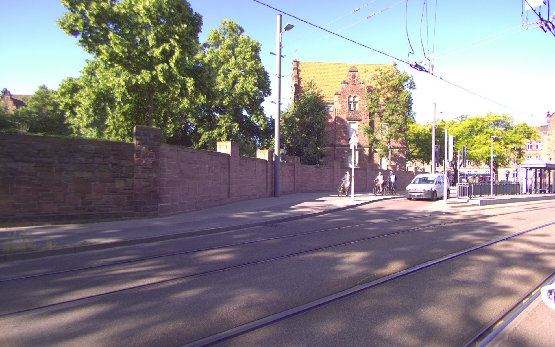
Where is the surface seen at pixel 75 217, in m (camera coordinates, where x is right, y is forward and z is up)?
(-5.71, 7.95, -1.14)

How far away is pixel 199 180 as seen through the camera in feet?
36.3

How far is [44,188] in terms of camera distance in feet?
25.1

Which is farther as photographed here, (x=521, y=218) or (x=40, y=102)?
(x=40, y=102)

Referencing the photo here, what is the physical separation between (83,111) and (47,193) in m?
8.55

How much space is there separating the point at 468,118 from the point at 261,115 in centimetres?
3997

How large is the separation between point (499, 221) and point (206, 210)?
10.4m

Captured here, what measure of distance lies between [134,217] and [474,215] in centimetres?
1284

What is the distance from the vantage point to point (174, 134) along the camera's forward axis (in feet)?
117

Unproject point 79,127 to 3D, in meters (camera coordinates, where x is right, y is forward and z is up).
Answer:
(-12.30, 17.44, 2.83)

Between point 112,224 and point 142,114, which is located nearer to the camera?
point 112,224

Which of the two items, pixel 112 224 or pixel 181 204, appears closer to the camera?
pixel 112 224

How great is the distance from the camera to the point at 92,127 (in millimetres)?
15806

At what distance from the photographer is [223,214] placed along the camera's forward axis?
9.49m

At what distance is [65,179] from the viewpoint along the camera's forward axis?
7870 millimetres

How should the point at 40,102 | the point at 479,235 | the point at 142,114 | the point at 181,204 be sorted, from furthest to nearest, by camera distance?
the point at 40,102
the point at 142,114
the point at 181,204
the point at 479,235

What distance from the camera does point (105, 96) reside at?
50.1 feet

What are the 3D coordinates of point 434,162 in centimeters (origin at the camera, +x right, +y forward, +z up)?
(2323, 4267, 192)

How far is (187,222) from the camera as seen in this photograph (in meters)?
8.08

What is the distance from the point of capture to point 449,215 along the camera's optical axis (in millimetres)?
11262

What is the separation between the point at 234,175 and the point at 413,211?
26.5 ft

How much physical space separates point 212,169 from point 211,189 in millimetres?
783

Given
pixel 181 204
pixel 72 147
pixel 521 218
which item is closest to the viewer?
pixel 72 147
